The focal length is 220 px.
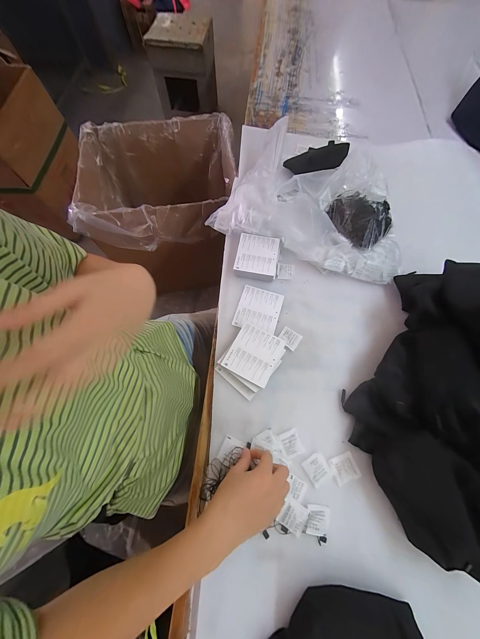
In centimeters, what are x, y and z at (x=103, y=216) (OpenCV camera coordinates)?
(-47.5, -35.7, 77.1)

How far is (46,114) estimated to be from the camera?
1076 millimetres

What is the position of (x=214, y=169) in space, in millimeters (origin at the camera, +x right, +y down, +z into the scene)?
(-122, -719, 1066)

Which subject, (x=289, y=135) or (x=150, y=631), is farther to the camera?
(x=289, y=135)

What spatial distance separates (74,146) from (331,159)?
149.8 cm

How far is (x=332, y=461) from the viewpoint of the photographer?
0.376m

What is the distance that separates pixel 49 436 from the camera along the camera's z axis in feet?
0.687

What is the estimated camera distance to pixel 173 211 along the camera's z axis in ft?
2.672

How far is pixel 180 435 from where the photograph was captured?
41.6 centimetres

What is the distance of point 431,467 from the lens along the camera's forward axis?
1.073 feet

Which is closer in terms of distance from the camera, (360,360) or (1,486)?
(1,486)

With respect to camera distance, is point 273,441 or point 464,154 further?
point 464,154

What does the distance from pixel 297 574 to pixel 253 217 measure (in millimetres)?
622

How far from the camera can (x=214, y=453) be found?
0.375 meters

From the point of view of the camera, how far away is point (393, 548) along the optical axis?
34.0cm

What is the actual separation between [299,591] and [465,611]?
249 millimetres

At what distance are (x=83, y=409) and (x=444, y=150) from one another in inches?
40.33

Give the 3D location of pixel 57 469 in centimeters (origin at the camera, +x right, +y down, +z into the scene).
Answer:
(-17.9, 14.8, 21.7)

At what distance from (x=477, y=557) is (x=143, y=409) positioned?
1.657ft

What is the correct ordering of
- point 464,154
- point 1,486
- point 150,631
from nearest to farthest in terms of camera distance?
1. point 1,486
2. point 150,631
3. point 464,154

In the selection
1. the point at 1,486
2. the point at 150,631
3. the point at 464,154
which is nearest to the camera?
the point at 1,486

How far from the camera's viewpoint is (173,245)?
120.5 cm

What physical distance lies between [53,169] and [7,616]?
1.819m
